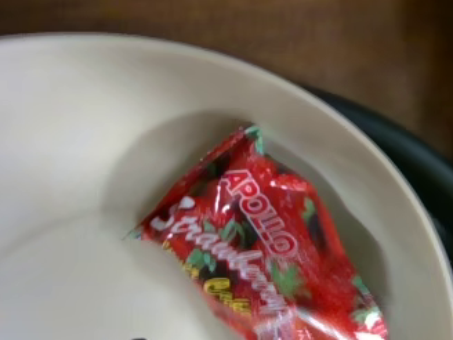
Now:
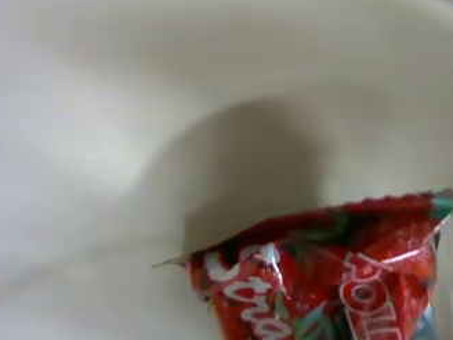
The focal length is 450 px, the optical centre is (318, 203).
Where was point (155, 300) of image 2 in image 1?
[123, 260]
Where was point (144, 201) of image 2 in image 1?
[106, 200]
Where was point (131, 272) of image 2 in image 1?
[106, 245]
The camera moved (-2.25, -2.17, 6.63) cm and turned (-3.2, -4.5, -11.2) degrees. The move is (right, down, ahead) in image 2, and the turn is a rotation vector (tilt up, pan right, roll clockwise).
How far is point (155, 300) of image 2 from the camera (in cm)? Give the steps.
In image 1: (123, 260)
Lens distortion: small
Without the rotation = (123, 260) rotated by (3.2, 4.5, 11.2) degrees = (159, 199)
Parallax in y = 199 - 300 = -101 px
Pixels from centre = 199 - 203 = -4 px
Depth = (focal length * move down - pixels from centre * move ahead) / parallax = (450 * (-2.17) - (-4) * 6.63) / (-101) = (-976.5 - (-26.52)) / (-101) = -949.98 / (-101) = 9.4 cm
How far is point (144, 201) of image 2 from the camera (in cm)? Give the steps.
In image 1: (106, 200)
Lens distortion: small
Without the rotation = (106, 200) rotated by (3.2, 4.5, 11.2) degrees = (154, 139)
Parallax in y = 139 - 201 = -62 px
Pixels from centre = 139 - 203 = -64 px
Depth = (focal length * move down - pixels from centre * move ahead) / parallax = (450 * (-2.17) - (-64) * 6.63) / (-62) = (-976.5 - (-424.32)) / (-62) = -552.18 / (-62) = 8.9 cm
